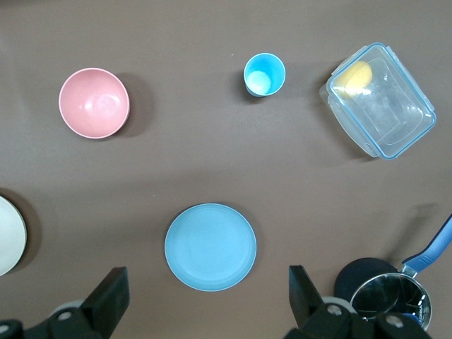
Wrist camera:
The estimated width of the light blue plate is 0.202 m.
